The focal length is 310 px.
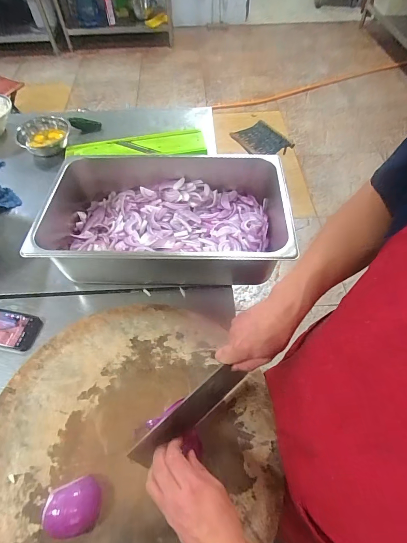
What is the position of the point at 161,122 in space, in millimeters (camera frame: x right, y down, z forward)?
(-150, -538, 1110)

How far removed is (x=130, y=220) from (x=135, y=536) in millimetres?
613

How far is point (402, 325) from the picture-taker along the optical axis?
236 millimetres

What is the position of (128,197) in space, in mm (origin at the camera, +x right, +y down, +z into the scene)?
(-198, -195, 810)

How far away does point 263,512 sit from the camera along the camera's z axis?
429 millimetres

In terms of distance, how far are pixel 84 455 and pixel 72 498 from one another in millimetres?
55

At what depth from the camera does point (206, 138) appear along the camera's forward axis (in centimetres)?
119.8

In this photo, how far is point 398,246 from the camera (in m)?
0.286

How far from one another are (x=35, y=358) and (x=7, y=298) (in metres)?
0.231

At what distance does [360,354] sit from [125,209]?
666 millimetres

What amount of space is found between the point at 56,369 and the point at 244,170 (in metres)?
0.606

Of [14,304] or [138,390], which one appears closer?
[138,390]

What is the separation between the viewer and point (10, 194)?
91.5 cm

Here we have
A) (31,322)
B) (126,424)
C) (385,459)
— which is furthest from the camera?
(31,322)

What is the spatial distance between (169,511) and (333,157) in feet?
7.505

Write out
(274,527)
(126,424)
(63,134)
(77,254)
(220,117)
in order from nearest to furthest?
1. (274,527)
2. (126,424)
3. (77,254)
4. (63,134)
5. (220,117)

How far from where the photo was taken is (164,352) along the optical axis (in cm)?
55.6

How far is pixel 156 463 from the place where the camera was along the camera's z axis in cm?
39.8

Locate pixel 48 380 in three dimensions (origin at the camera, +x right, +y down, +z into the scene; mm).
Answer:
(-266, 188, 531)

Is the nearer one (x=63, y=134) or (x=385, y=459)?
(x=385, y=459)

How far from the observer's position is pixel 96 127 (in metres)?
1.095

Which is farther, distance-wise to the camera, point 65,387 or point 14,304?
point 14,304

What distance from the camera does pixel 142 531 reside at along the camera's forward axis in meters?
0.421
